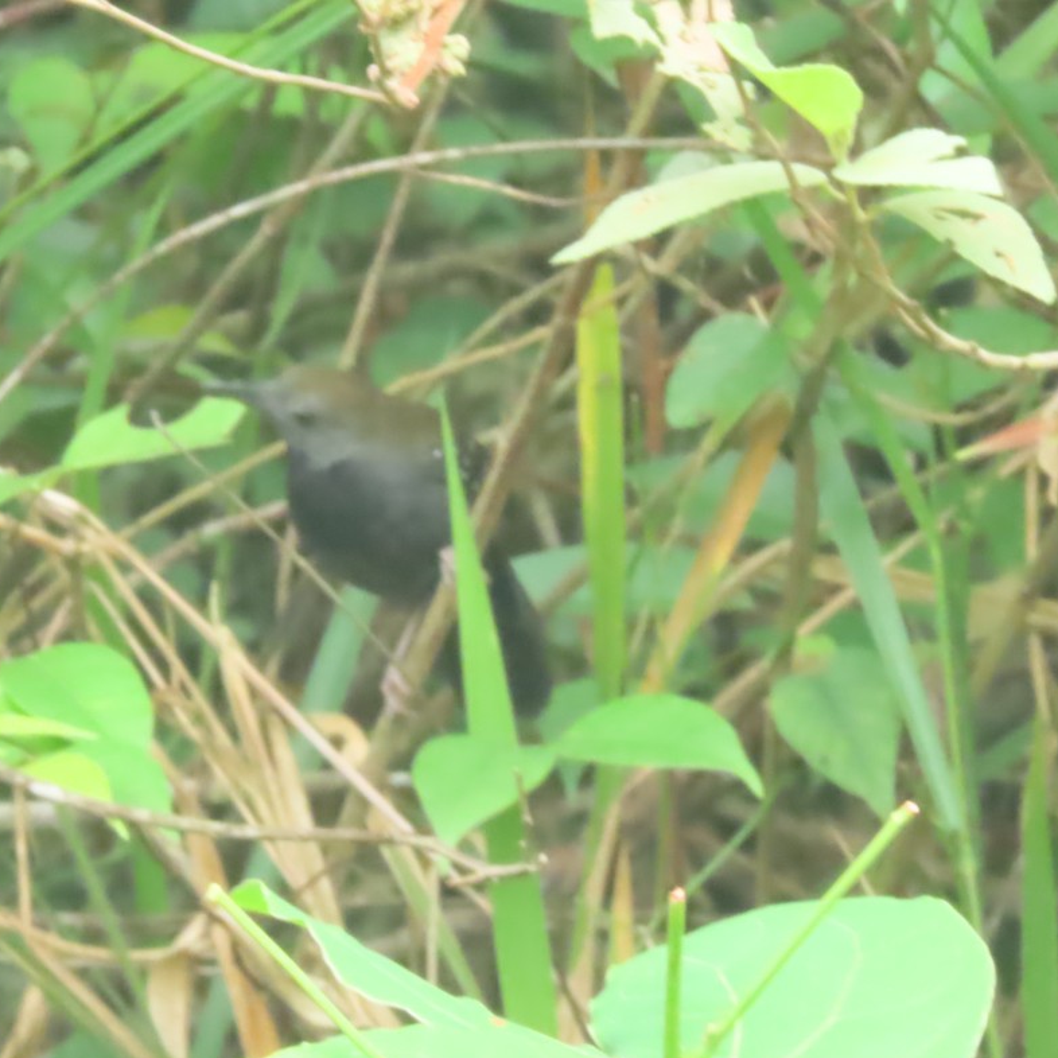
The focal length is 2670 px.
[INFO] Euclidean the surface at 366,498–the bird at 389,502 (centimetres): 2.4
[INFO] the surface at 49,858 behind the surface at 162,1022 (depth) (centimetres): 14.4
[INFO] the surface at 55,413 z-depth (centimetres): 74.3
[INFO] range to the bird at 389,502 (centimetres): 83.0
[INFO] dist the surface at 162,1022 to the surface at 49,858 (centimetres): 15.2
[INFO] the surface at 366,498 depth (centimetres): 80.6
